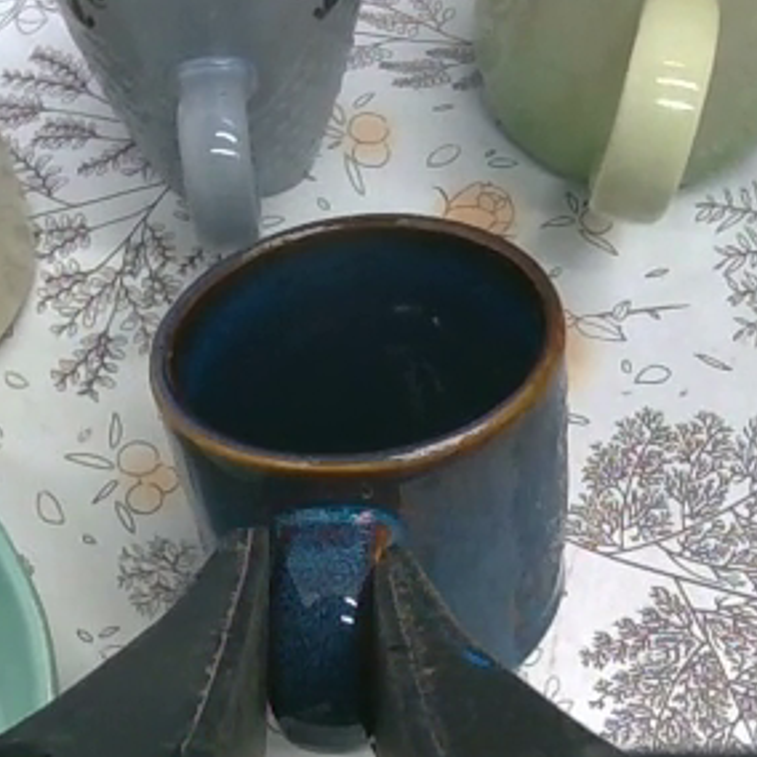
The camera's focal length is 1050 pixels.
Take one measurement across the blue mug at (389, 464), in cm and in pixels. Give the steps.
Actual size ≈ 5.8 cm
Opposite edges: (200, 529), (566, 404)
Size in the image = sqrt((566 - 200)^2 + (529 - 404)^2) = 387 px
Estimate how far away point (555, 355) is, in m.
0.149
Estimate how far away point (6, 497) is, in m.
0.239
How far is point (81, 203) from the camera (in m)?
0.268
